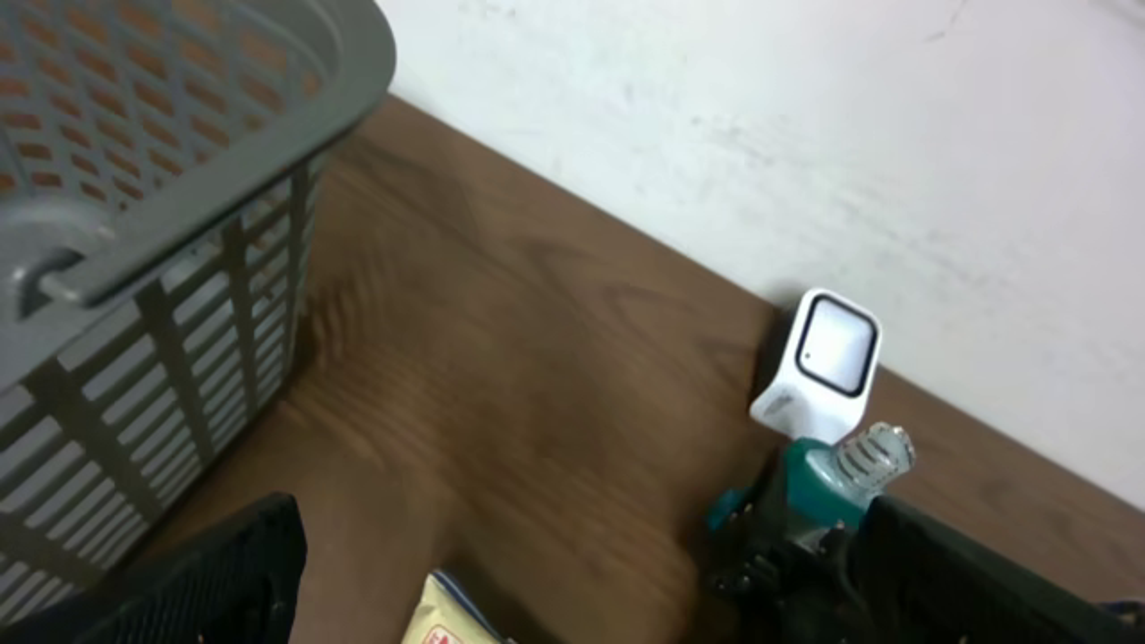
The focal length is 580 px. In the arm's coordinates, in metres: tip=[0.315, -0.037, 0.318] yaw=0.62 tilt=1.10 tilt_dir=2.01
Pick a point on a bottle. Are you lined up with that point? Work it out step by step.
Bottle: at (841, 474)
Going straight down, the gripper lands: below the picture
Gap right in the picture ≈ 0.248 m
Gap up in the picture ≈ 0.106 m
Picture right, in the arm's axes = (cos(yaw), sin(yaw)) = (cos(0.62), sin(0.62)) = (0.814, 0.581)
Picture up, in the arm's axes = (-sin(yaw), cos(yaw)) = (-0.581, 0.814)
Move = gap right × picture right + gap up × picture up = 0.248 × (0.814, 0.581) + 0.106 × (-0.581, 0.814) = (0.140, 0.230) m
Target = tip + move = (0.315, -0.037) + (0.140, 0.230) = (0.455, 0.193) m
Distance to move = √(0.140² + 0.230²) = 0.269 m
Lined up (within 0.02 m)? 0.269 ≥ 0.02, so no
